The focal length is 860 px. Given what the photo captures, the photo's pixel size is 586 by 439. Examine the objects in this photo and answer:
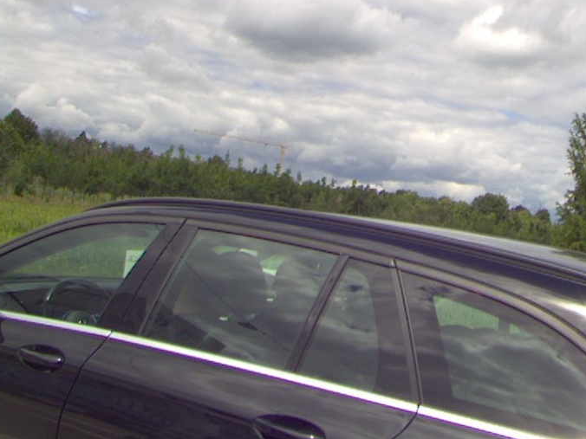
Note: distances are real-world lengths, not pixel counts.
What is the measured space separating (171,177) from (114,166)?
4.68 meters

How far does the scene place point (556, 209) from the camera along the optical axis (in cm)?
1611

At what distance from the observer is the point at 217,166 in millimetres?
77645

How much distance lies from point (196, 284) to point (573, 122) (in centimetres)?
1450

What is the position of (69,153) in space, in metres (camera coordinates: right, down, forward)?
(-16.51, -4.75, 65.87)

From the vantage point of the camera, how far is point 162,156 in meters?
77.1

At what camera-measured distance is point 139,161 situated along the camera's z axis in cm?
7906

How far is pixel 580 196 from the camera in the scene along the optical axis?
1589cm

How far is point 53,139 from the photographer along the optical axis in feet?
214

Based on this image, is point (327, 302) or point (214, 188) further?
point (214, 188)

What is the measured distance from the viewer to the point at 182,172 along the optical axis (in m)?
74.7

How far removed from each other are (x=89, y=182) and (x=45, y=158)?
222 inches

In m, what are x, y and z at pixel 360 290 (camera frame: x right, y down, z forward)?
(0.20, 0.20, 2.54)

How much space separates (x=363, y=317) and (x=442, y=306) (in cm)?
140

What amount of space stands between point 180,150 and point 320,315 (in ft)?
249

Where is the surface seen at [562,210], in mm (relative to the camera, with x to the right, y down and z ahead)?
(5225, -158, 16150)

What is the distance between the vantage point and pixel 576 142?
15.8 metres

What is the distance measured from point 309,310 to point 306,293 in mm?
74

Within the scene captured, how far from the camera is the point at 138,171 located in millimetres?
69766
